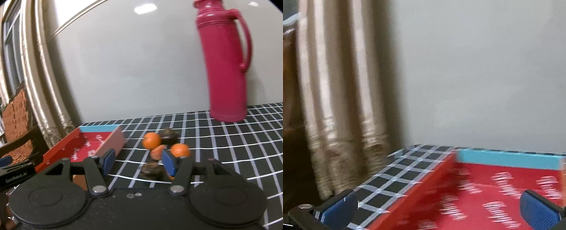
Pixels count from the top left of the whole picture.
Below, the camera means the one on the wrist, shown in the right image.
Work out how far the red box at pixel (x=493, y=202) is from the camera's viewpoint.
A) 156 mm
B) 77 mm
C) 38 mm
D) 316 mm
D) 316 mm
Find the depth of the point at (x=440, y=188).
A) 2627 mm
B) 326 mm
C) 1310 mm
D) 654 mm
B) 326 mm
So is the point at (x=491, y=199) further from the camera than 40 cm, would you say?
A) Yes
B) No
B) No
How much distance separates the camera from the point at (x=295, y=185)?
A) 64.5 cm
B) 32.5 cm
A) 64.5 cm
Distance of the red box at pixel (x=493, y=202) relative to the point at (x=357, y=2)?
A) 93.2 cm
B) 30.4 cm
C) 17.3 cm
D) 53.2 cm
D) 53.2 cm
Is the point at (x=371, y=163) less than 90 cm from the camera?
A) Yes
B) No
A) Yes
